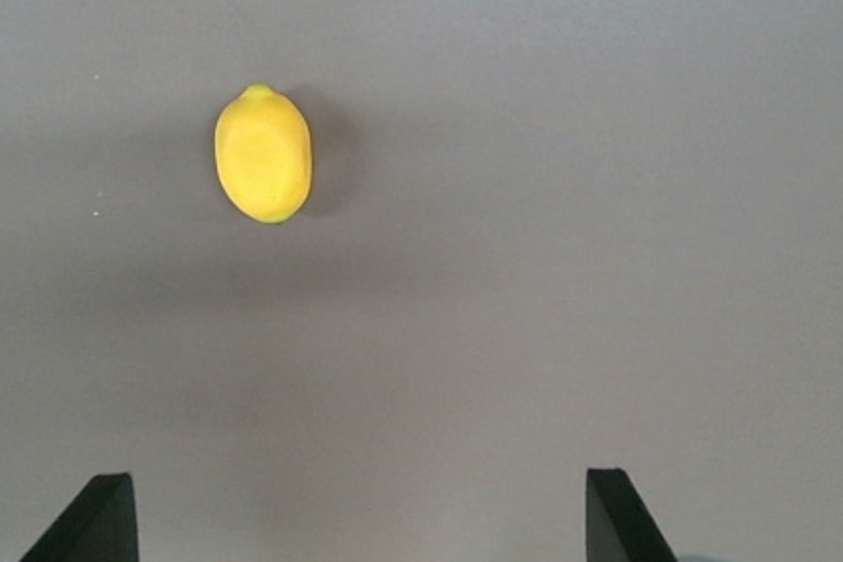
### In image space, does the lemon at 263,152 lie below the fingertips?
No.

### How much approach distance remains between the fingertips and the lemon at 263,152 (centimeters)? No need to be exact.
33 cm.

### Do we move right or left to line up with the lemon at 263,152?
Left.

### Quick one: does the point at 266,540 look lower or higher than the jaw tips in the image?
Lower.

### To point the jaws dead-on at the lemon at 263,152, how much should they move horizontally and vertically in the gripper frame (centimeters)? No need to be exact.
Left by 8 cm; up by 6 cm.

